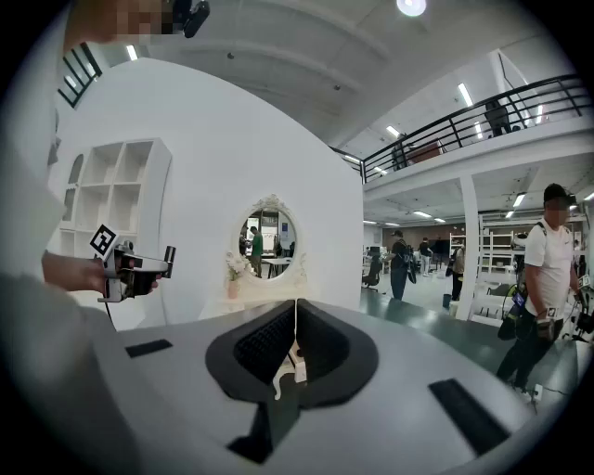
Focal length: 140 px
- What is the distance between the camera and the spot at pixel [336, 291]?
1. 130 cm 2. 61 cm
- 1
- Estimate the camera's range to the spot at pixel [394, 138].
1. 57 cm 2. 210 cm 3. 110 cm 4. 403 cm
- 4
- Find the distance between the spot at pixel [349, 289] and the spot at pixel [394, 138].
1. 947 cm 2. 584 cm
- 2
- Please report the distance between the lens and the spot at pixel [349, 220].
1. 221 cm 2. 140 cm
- 2
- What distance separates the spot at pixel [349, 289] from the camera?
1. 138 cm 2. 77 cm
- 1
